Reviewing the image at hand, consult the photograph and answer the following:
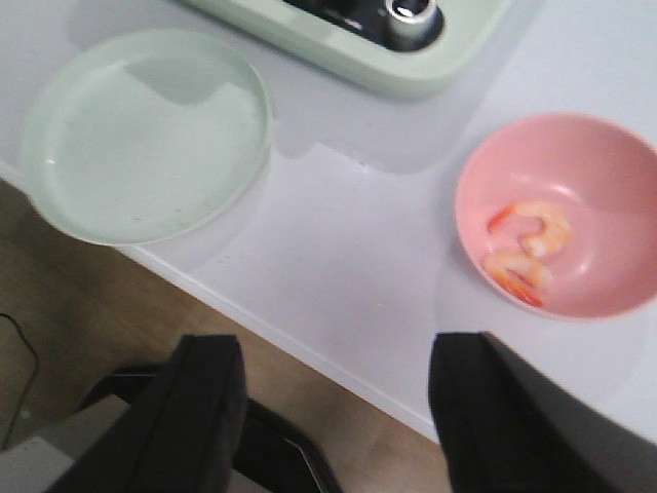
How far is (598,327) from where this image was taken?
0.334m

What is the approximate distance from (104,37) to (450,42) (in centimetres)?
29.1

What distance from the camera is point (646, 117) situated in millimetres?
385

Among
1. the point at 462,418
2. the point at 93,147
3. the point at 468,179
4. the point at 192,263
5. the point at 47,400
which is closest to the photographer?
the point at 462,418

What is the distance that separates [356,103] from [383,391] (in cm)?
21.8

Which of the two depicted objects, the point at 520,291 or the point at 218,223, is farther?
the point at 218,223

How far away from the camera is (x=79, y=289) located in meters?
1.184

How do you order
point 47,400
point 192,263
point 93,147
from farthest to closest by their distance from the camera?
point 47,400 → point 93,147 → point 192,263

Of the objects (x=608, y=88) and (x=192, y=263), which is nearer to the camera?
(x=192, y=263)

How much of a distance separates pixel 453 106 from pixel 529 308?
0.182 m

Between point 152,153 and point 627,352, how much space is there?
0.360m

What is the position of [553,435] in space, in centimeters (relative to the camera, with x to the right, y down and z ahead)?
(3.4, 3.0, 7.5)

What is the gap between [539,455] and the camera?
0.079 metres

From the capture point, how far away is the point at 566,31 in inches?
16.39

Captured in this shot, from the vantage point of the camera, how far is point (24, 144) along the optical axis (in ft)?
1.240

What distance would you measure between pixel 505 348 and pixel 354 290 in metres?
0.249

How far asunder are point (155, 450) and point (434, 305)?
28.3 centimetres

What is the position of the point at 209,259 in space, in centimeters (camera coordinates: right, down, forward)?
(-8.3, 1.8, 36.1)

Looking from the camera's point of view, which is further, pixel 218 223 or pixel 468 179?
pixel 218 223

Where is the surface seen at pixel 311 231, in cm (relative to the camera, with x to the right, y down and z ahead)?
(-1.0, -0.2, 36.5)

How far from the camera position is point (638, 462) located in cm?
6.8

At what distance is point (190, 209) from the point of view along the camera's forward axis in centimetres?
37.0

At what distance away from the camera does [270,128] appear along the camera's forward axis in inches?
14.63
